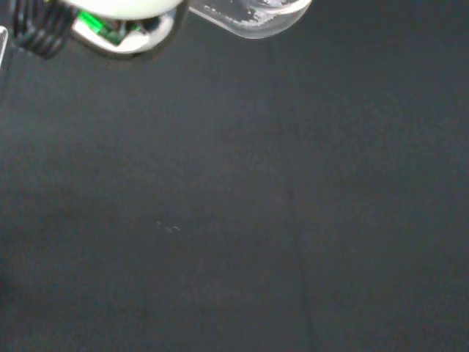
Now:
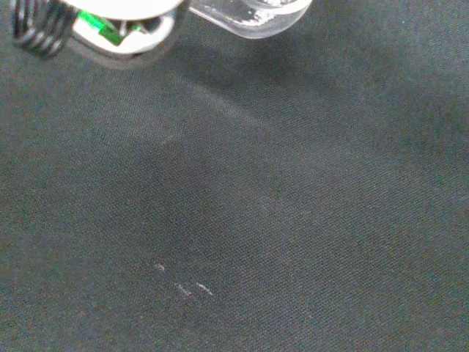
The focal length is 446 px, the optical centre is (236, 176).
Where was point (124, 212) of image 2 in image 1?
[140, 205]
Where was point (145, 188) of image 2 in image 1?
[147, 195]
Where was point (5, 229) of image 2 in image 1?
[95, 219]
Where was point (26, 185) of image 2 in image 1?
[99, 201]
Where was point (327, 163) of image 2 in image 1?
[219, 175]
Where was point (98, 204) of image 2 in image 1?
[129, 204]
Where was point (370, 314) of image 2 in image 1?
[246, 228]
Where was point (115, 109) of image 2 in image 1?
[127, 167]
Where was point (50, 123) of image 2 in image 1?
[102, 177]
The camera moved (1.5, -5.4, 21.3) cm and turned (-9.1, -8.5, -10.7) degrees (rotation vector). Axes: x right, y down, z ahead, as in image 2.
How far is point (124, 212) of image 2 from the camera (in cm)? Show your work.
Same point in image 1: (140, 205)
Lens distortion: small
Corrected for the turn = (140, 205) rotated by (9.1, 8.5, 10.7) degrees = (210, 122)
Parallax in y = 122 - 212 = -90 px
Pixels from centre = 122 - 176 = -54 px
Depth = (focal length * move down - pixels from centre * move ahead) / parallax = (446 * (-5.4) - (-54) * 21.3) / (-90) = (-2408.4 - (-1150.2)) / (-90) = -1258.2 / (-90) = 14.0 cm
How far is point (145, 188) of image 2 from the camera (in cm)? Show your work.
Same point in image 1: (147, 195)
Lens distortion: small
Corrected for the turn = (147, 195) rotated by (9.1, 8.5, 10.7) degrees = (218, 114)
Parallax in y = 114 - 188 = -74 px
Pixels from centre = 114 - 176 = -62 px
Depth = (focal length * move down - pixels from centre * move ahead) / parallax = (446 * (-5.4) - (-62) * 21.3) / (-74) = (-2408.4 - (-1320.6)) / (-74) = -1087.8 / (-74) = 14.7 cm
